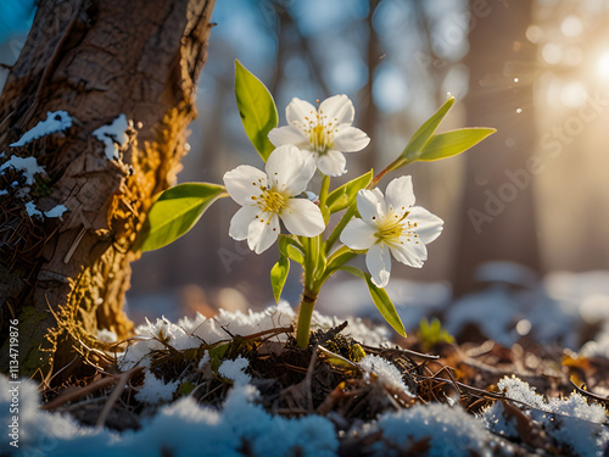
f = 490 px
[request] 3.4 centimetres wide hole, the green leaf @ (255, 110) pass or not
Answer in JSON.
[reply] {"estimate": true}
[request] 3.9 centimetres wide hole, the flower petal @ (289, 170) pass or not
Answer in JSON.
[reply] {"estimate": true}
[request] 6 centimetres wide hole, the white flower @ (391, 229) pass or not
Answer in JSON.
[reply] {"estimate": true}
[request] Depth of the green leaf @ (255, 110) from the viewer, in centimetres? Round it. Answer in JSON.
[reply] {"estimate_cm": 19}
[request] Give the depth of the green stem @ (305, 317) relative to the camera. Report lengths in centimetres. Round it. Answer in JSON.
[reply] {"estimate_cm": 18}
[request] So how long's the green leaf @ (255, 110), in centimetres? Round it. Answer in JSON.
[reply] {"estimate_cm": 4}
